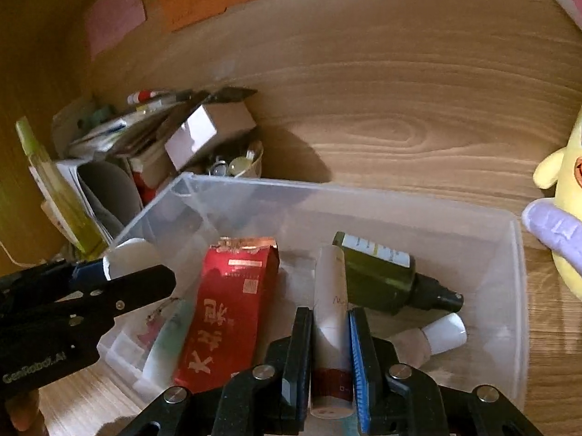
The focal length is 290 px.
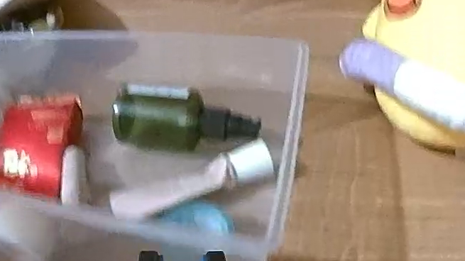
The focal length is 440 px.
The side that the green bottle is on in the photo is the left.
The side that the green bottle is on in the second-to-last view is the right.
